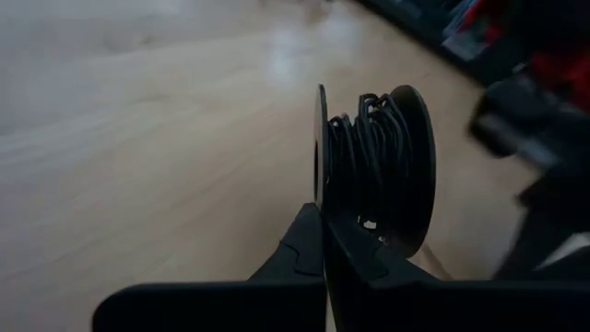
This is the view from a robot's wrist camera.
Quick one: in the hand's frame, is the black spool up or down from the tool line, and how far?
2.1 cm up
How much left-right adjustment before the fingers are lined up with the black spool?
1.9 cm right
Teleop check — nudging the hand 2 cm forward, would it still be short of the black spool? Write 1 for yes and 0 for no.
0
